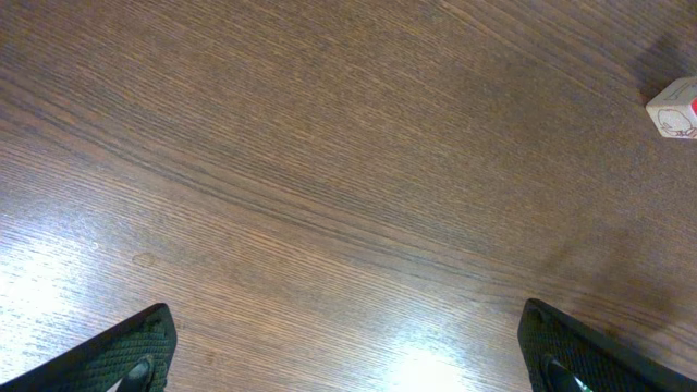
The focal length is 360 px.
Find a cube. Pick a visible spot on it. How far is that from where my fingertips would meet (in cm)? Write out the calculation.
Where the fingertips would meet: at (345, 321), depth: about 9.5 cm
Cube: at (671, 108), depth: about 23.2 cm
Forward = object depth - fingertip depth = 23.2 - 9.5 = 13.7 cm
Right of the fingertips: about 21.4 cm
Down from the fingertips: about -9.2 cm
Straight-line distance = sqrt(forward^2 + right^2 + down^2) = sqrt(13.7^2 + 21.4^2 + (-9.2)^2) = 27.0 cm
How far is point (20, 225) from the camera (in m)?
0.22
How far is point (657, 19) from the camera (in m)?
0.24
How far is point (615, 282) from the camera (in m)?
0.28
